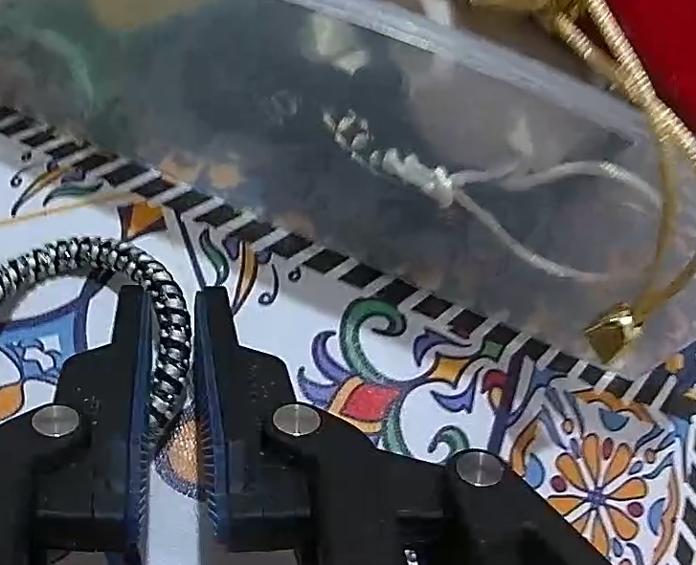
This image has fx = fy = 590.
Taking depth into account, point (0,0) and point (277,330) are 4.2 inches apart.
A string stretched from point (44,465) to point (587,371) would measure 5.3 inches.
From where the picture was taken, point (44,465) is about 2.7 inches away.
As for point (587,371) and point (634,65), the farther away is point (587,371).
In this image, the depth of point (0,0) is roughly 4.5 inches.
